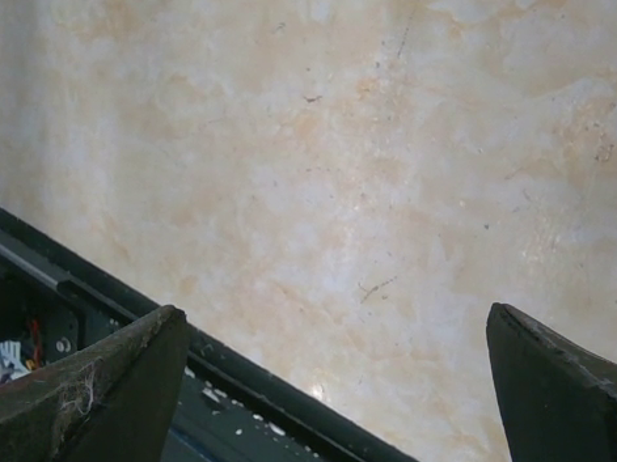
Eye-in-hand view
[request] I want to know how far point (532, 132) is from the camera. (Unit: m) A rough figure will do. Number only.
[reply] 0.27
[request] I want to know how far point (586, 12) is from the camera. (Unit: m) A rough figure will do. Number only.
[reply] 0.25
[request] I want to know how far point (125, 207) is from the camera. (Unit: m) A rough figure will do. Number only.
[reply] 0.47
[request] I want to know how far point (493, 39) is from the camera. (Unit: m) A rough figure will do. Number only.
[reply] 0.28
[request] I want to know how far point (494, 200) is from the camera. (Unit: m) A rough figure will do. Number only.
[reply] 0.29
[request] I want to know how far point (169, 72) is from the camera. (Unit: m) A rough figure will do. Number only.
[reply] 0.42
